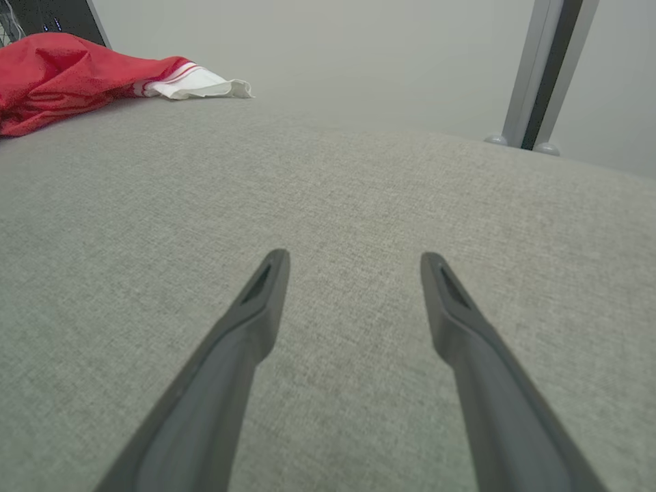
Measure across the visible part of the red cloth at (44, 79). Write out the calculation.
True size ~ 8.0 cm
Edges: (30, 36), (58, 120)
Apparent size = sqrt((58 - 30)**2 + (120 - 36)**2) = 89 px
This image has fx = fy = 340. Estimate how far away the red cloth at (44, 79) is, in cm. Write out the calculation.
Distance = focal length * true size / apparent size = 340 * 8.0 / 89 = 30.6 cm
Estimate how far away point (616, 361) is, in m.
0.12
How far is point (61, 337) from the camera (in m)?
0.14
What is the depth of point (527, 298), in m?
0.14
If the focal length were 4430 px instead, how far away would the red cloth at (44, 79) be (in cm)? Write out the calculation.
Distance = focal length * true size / apparent size = 4430 * 8.0 / 89 = 398.2 cm
